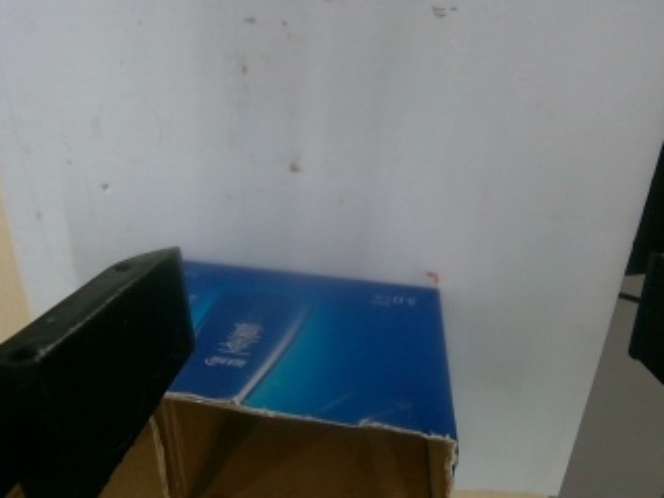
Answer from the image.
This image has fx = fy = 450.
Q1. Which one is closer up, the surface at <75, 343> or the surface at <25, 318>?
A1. surface at <75, 343>

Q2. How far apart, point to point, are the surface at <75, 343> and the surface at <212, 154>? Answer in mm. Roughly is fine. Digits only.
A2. 298

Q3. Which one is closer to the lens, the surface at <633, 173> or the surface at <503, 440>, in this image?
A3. surface at <633, 173>

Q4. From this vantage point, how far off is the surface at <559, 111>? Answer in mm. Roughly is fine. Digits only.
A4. 296

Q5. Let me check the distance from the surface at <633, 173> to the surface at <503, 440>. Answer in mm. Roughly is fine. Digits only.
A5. 257

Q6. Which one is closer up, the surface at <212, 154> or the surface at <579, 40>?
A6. surface at <579, 40>

